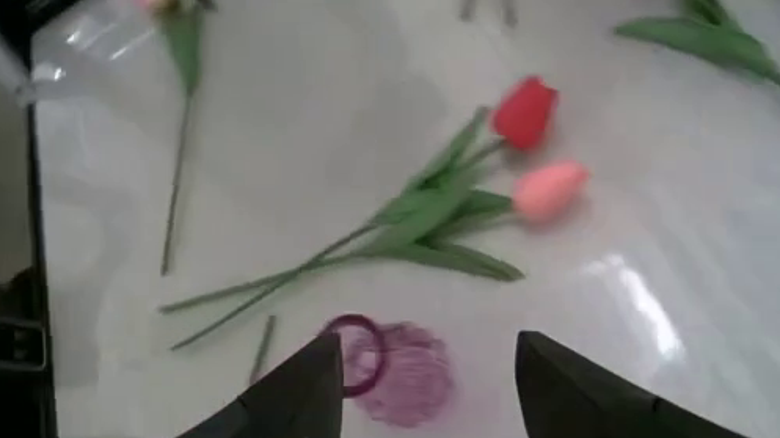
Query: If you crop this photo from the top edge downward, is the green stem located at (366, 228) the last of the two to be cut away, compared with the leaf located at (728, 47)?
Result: yes
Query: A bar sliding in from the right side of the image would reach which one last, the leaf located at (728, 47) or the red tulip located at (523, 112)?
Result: the red tulip
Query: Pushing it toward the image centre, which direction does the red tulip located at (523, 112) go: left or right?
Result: left
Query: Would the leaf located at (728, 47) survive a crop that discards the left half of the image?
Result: yes
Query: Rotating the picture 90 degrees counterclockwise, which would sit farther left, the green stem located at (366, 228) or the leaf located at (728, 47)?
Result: the leaf
